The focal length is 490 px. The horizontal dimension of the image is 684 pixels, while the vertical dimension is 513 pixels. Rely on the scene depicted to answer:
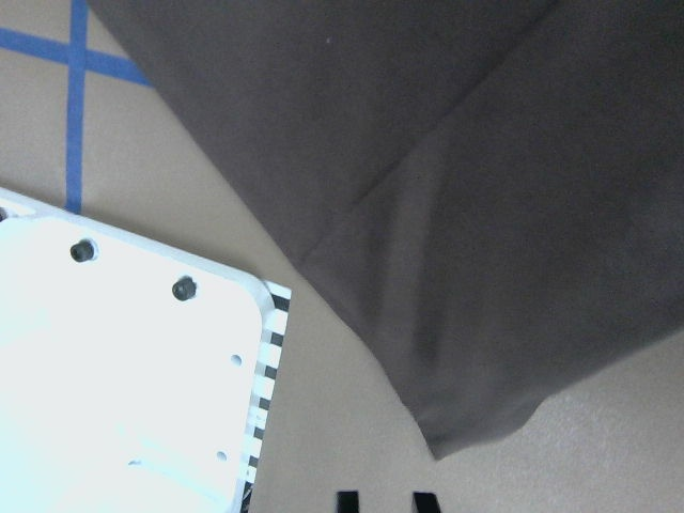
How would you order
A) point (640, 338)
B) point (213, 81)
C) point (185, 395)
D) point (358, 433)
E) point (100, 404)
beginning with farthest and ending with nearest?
point (100, 404) → point (185, 395) → point (358, 433) → point (213, 81) → point (640, 338)

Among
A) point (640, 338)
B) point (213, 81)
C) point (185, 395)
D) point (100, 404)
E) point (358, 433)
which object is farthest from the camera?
point (100, 404)

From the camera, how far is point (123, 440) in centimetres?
29.5

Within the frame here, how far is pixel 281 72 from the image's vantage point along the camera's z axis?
0.680ft

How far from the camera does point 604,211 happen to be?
187 millimetres

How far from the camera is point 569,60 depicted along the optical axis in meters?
0.18

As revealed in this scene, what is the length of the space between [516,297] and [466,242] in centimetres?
3.0

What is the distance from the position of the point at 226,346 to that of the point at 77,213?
0.11m

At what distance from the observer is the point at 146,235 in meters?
0.26

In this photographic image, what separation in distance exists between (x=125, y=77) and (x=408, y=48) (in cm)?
13.4

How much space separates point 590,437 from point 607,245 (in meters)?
0.09

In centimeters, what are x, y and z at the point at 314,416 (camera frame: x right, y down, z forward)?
(-1.5, 8.2, 25.1)

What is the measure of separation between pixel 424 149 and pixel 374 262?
54 mm

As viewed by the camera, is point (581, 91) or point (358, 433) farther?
point (358, 433)

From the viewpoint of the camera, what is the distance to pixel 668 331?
0.19 metres

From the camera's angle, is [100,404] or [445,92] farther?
[100,404]

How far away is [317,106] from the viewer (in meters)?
0.20

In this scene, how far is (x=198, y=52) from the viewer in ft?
0.71

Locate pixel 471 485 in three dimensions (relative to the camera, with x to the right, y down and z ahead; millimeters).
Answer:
(61, 110, 234)

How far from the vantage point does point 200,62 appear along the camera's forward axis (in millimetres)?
216

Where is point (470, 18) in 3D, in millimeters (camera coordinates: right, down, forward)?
(47, -87, 182)

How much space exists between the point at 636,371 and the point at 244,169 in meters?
0.19

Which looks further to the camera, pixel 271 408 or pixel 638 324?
pixel 271 408
